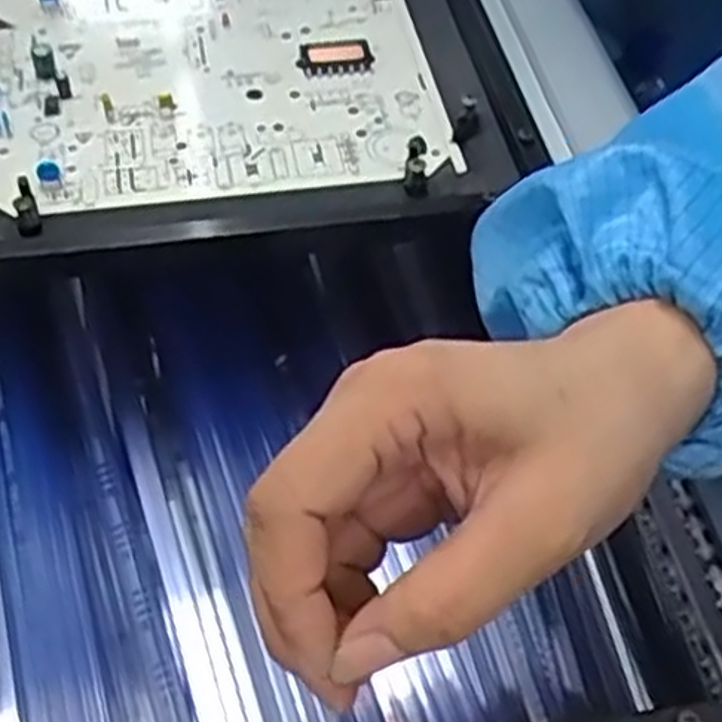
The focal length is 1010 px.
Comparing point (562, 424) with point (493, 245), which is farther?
point (493, 245)

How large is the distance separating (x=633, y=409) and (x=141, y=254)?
0.22 m

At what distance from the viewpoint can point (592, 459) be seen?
0.24m

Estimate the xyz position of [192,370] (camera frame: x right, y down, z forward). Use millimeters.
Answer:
(-85, 5, 504)

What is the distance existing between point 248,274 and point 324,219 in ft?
0.14

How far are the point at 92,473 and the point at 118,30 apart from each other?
0.21 m

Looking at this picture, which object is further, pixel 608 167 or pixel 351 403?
pixel 608 167

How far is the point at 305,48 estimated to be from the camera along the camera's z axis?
0.48 metres

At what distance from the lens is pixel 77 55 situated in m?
0.48

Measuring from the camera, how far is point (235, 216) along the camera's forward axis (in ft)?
1.34

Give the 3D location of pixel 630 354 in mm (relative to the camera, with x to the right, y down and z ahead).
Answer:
(70, -2, 264)

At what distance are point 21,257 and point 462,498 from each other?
22.2 cm

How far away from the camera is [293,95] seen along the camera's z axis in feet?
1.54

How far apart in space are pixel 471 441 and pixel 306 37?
1.027 feet

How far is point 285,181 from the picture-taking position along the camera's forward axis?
1.418 ft

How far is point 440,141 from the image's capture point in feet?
1.47

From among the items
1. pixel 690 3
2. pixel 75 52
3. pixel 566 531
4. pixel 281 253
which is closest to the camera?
pixel 566 531

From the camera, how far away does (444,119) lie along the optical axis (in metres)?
0.46

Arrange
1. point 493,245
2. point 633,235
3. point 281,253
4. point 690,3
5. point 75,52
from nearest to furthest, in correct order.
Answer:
point 633,235, point 493,245, point 281,253, point 75,52, point 690,3

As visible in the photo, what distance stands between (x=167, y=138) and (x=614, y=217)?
0.23 m

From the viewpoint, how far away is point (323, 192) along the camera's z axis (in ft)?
1.40

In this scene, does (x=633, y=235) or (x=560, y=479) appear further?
(x=633, y=235)

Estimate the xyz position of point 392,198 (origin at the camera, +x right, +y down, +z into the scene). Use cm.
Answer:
(1.3, -6.7, 42.1)
